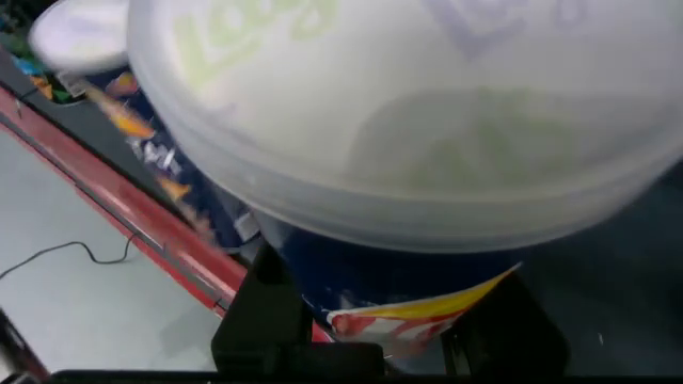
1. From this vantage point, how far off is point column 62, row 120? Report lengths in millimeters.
439 mm
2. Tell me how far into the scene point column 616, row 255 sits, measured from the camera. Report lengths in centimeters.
29.4 cm
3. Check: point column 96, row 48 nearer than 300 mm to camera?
yes
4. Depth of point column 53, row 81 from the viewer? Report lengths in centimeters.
42.1 cm
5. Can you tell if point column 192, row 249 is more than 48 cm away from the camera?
no
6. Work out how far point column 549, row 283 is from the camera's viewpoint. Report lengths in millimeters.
285 mm
